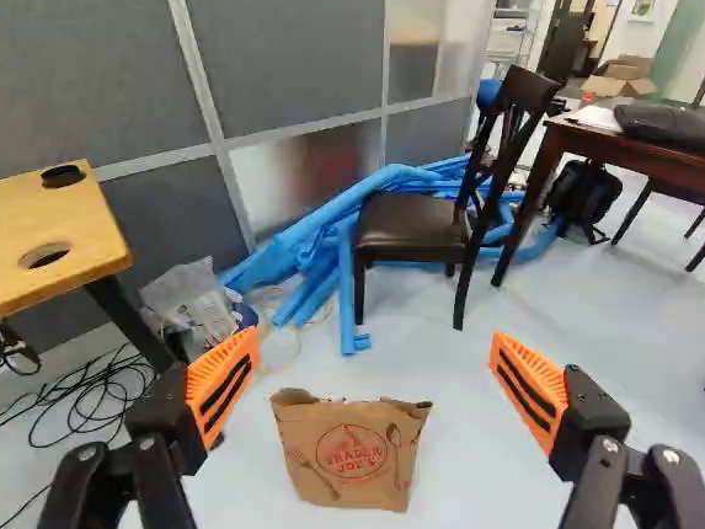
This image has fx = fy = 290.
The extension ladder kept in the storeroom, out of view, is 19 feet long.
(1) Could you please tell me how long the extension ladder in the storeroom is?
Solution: The extension ladder is 19 feet long.
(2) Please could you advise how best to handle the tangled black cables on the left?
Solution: Untangle gently and coil loosely.
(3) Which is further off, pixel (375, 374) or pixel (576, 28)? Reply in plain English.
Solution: Pixel (576, 28) is farther.
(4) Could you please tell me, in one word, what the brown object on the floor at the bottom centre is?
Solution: Bag
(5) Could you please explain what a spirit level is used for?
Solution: A spirit level is used to check whether a surface is perfectly horizontal or vertical.
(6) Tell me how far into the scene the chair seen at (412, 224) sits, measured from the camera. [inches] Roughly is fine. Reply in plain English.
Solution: Somewhere near 43 in.
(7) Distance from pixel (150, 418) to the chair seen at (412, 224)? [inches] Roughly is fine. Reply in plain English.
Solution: They're about 41 in apart.
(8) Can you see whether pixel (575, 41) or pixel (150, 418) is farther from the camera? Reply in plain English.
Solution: pixel (575, 41)
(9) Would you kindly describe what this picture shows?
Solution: Two orange-tipped gripper fingers frame a brown paper bag on a pale floor, with a dark chair, a pile of blue tubes, black cables and tables around it.
